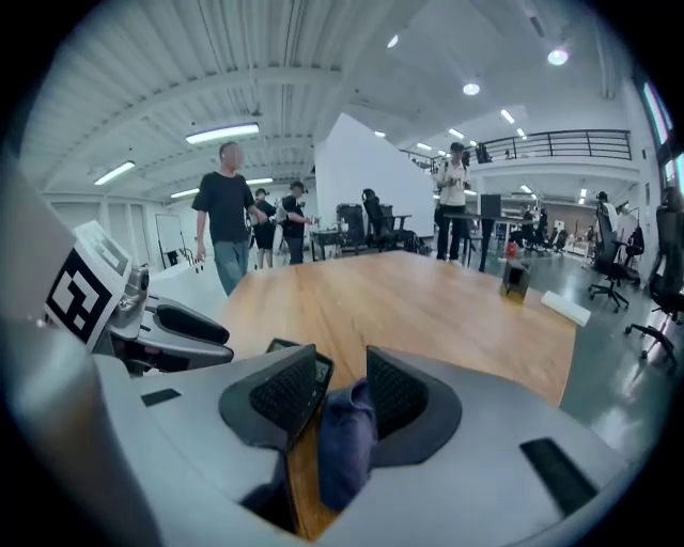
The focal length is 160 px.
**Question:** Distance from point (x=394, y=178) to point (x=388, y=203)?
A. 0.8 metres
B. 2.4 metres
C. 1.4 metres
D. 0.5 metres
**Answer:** A

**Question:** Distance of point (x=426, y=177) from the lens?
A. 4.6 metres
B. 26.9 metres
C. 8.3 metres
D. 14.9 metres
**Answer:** A

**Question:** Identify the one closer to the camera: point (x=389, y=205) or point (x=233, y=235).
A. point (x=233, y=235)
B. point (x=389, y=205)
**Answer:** A

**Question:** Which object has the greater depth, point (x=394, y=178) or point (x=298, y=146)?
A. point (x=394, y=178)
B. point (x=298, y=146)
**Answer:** A

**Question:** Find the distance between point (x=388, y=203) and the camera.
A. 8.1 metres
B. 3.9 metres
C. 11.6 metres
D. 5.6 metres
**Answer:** B

